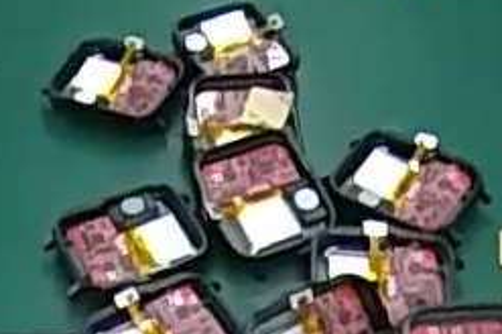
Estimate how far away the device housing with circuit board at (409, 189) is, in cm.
39.5
